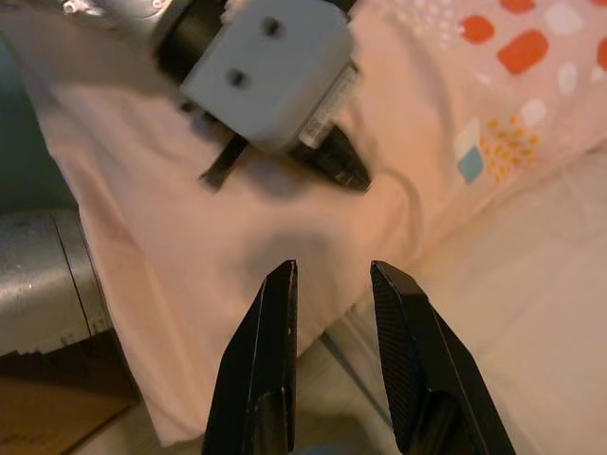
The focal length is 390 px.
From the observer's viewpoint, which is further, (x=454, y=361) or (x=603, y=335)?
(x=603, y=335)

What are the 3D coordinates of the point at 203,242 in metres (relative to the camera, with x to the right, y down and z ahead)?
(-0.057, 0.010, 0.226)

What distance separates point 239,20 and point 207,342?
0.17 metres

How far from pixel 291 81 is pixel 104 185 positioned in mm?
171

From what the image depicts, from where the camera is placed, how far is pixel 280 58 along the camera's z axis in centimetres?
12.7

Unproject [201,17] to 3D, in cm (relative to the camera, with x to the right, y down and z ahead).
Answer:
(-4.0, -8.4, 15.4)

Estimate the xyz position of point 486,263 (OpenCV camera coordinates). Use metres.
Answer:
(0.134, 0.027, 0.278)

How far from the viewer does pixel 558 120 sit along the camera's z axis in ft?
0.87

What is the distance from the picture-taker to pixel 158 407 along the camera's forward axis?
0.720ft

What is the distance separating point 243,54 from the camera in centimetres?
13.1

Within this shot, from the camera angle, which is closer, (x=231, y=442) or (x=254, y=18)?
(x=231, y=442)

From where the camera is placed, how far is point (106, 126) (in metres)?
0.24

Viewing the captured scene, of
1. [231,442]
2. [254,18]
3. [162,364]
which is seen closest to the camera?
[231,442]

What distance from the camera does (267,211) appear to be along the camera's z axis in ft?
0.76

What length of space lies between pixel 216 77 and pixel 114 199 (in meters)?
0.14

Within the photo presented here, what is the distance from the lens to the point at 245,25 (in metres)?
0.13

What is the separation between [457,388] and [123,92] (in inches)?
9.76

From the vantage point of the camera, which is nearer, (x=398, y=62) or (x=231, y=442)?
(x=231, y=442)

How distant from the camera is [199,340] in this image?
0.23 metres

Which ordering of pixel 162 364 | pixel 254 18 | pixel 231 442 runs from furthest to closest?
pixel 162 364
pixel 254 18
pixel 231 442

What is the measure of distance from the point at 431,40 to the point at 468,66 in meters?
0.03

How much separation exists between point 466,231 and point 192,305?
0.671 ft

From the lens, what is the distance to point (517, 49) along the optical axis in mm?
260
